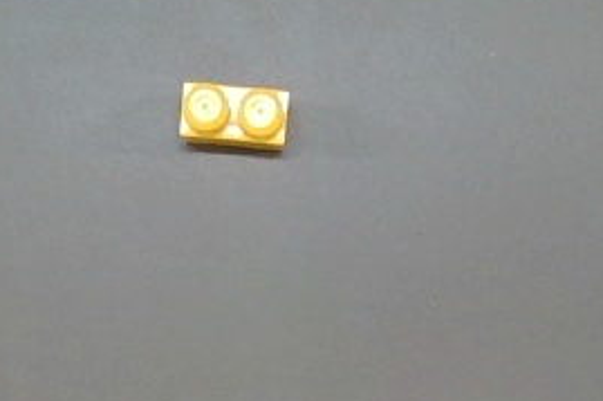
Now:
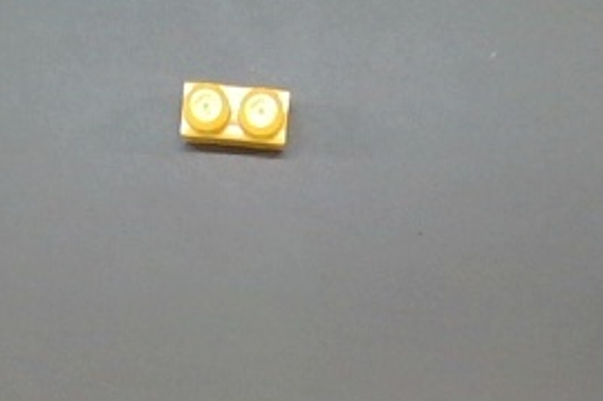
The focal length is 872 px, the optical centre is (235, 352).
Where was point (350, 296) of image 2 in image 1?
[350, 297]
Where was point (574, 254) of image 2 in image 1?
[574, 254]
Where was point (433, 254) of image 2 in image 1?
[433, 254]
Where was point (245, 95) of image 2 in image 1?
[244, 95]
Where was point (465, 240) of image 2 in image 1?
[464, 241]
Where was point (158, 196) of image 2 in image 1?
[157, 196]
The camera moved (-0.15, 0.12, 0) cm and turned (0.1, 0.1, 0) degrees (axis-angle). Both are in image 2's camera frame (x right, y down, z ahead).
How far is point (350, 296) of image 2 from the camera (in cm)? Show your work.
Same point in image 1: (350, 297)
Lens distortion: small
Corrected for the turn = (350, 297) rotated by (-0.1, -0.1, 0) degrees = (348, 299)
Shift in y = 299 - 296 = 3 px, too small to triangulate
Estimated depth: about 55.6 cm
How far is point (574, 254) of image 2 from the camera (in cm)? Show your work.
Same point in image 1: (574, 254)
Lens distortion: small
Corrected for the turn = (574, 254) rotated by (-0.1, -0.1, 0) degrees = (572, 256)
Shift in x = 572 - 574 = -2 px, too small to triangulate
Estimated depth: about 55.2 cm
